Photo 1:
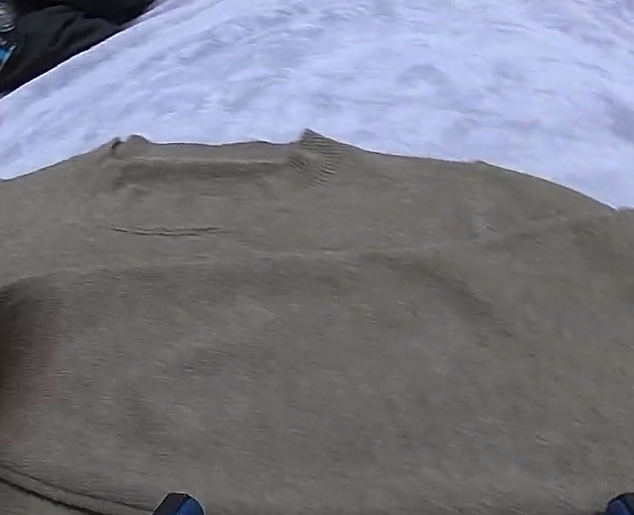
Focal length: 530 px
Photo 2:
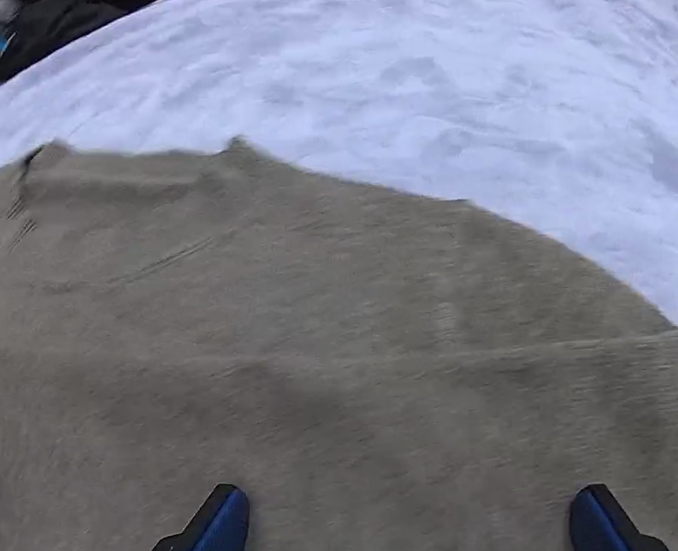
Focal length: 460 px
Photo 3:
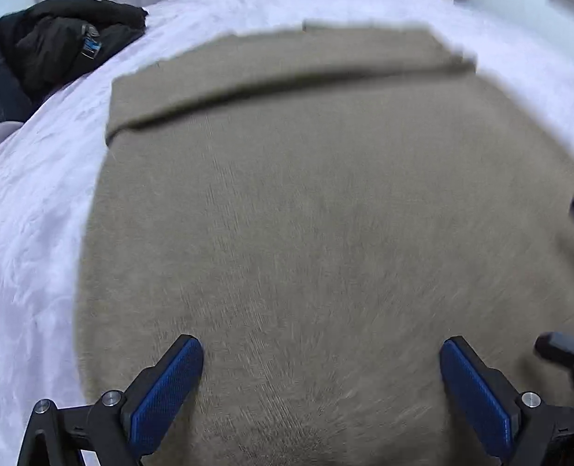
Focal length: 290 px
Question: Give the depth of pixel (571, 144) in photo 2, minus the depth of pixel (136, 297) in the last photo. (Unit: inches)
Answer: 3 in

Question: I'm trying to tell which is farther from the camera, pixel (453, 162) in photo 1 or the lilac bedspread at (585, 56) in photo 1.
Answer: the lilac bedspread at (585, 56) in photo 1

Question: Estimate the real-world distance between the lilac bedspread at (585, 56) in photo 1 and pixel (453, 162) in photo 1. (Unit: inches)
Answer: 10 in

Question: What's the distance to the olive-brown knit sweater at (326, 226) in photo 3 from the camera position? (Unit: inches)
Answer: 6 in

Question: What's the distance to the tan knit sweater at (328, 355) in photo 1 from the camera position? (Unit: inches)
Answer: 8 in

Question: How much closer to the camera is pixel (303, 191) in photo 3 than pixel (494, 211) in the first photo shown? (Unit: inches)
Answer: 3 in

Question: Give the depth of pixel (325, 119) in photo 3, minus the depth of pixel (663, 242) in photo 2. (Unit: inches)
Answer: 2 in

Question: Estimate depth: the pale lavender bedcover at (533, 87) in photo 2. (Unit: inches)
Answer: 10 in

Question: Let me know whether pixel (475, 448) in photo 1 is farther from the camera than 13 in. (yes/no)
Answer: no

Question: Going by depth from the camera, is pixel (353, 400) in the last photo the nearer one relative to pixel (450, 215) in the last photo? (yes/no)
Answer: yes

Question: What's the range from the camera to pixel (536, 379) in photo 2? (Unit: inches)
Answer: 4 in

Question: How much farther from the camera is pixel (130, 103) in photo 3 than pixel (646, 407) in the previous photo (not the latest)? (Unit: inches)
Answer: 6 in

